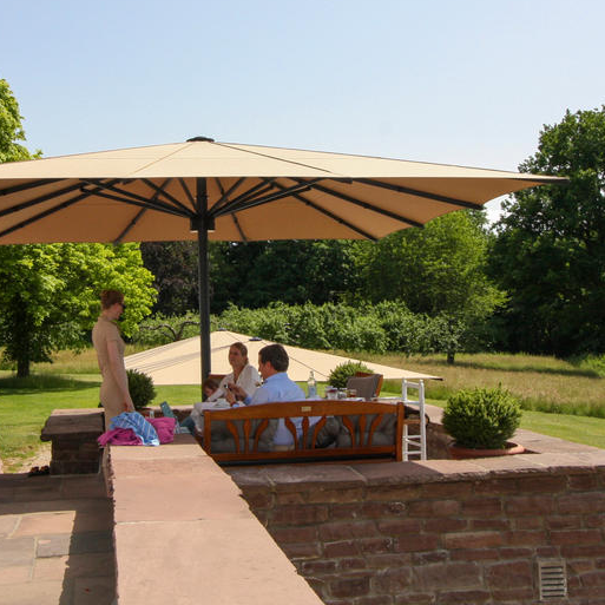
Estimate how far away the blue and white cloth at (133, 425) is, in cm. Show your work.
Opposite edges: (110, 421), (160, 441)
True size ≈ 35.4 cm
Size in the image = √((160 − 110)² + (441 − 421)²) = 54 px
Focal length ≈ 850 px
Depth = focal length × true size ÷ size in the image = 850 × 35.4 ÷ 54 = 557.2 cm
